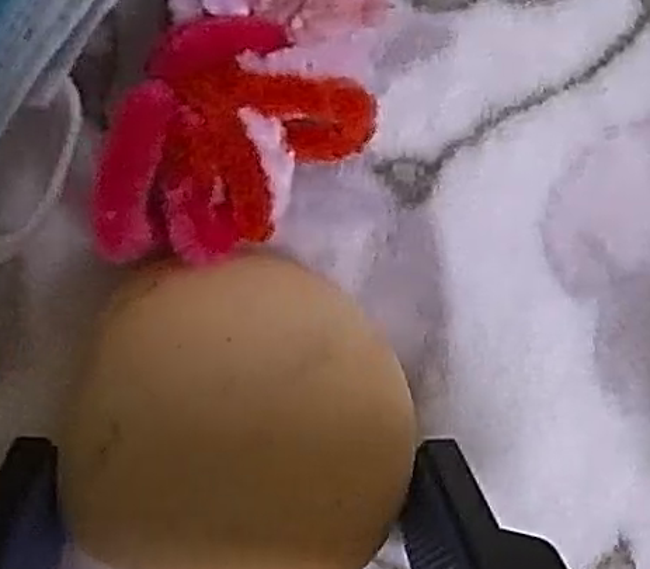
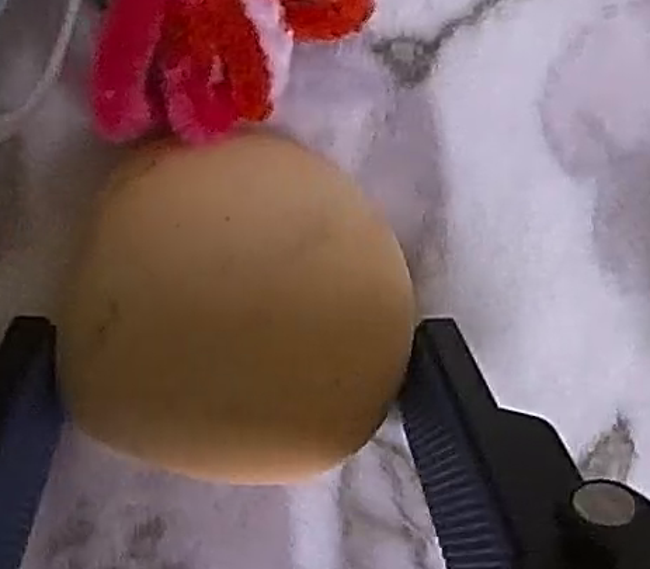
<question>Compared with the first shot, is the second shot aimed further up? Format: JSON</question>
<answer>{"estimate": "no"}</answer>
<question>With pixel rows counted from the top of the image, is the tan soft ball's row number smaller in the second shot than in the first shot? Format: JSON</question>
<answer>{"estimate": "yes"}</answer>
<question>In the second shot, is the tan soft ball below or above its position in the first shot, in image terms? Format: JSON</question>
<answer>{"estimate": "above"}</answer>
